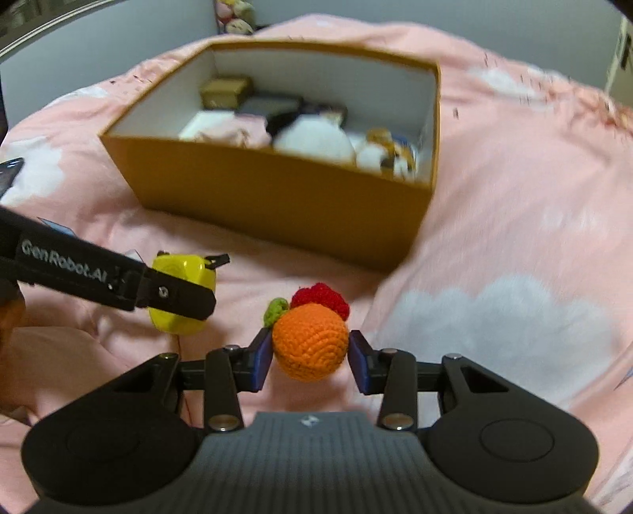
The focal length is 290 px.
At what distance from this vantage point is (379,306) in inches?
8.06

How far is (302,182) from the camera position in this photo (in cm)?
20.1

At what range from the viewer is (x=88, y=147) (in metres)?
0.245

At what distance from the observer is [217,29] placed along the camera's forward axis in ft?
5.066

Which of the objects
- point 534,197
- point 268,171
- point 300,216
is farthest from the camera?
point 300,216

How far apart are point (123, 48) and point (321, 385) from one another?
69.72 inches

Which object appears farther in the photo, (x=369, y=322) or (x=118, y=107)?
(x=118, y=107)

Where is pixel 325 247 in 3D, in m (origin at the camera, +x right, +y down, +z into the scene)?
(0.013, -0.016, 0.260)

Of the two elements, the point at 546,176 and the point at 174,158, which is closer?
the point at 546,176

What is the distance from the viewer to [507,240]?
145 mm

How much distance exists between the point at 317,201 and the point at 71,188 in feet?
0.840

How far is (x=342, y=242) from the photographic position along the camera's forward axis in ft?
0.806

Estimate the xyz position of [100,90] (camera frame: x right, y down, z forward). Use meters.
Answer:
(-0.459, -0.383, 0.437)

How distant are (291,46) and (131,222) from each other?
28.2cm

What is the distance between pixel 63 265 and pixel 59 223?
0.725 feet

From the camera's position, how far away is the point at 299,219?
0.779ft

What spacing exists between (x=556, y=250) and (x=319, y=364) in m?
0.139

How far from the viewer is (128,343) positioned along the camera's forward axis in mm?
204

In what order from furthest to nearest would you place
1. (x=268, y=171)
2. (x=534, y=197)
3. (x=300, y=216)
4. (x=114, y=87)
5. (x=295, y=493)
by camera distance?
(x=114, y=87), (x=300, y=216), (x=268, y=171), (x=534, y=197), (x=295, y=493)

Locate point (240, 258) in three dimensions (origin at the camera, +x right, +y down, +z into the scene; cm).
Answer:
(-6.2, -0.7, 25.8)

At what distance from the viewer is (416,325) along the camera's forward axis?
0.164 m

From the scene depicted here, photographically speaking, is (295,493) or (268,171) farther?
(268,171)

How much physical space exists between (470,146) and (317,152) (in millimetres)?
148
